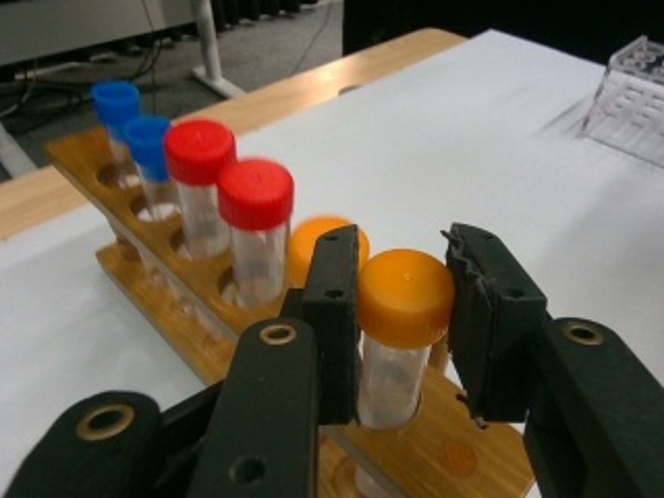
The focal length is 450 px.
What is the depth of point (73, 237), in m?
0.28
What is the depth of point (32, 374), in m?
0.22
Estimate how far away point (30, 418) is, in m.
0.20
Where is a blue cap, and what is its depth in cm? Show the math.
Location: (146, 129)
Edges: (146, 117), (146, 179)
Span in the image = 179 - 117 = 62 px
Real span ≈ 2.2 cm
Distance = focal length · real span / span in the image = 450 · 2.2 / 62 = 16.0 cm
